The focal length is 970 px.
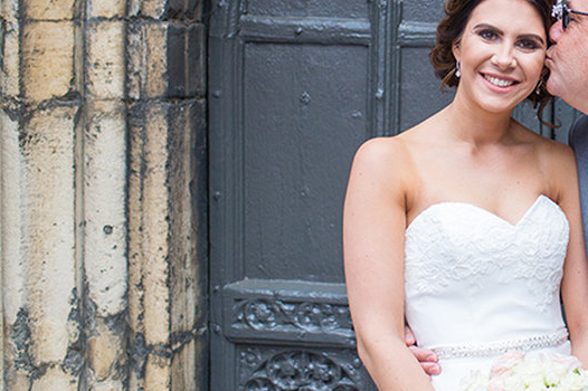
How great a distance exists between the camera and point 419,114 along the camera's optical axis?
2.87 meters

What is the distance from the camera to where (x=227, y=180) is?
3020 millimetres

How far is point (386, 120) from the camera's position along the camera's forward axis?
2877 mm

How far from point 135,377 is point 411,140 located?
1130mm

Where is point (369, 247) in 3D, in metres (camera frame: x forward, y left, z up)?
(2.24, -0.17, -0.12)

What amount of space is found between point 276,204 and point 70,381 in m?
0.79

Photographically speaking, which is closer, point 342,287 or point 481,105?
point 481,105

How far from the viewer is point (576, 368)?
204 cm

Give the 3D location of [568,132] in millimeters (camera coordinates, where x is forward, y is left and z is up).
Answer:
(2771, -790, 182)

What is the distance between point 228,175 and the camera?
302cm

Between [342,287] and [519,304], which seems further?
[342,287]

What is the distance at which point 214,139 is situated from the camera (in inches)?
119

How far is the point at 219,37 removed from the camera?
2.99 metres

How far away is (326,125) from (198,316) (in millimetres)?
717

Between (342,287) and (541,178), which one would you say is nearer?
(541,178)

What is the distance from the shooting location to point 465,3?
2312mm

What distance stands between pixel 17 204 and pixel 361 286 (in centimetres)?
104

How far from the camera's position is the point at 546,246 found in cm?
230

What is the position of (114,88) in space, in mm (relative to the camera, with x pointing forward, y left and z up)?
(2752, 503, 300)

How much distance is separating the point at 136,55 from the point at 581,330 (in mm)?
1422

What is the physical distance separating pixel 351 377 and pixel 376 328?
0.77 meters
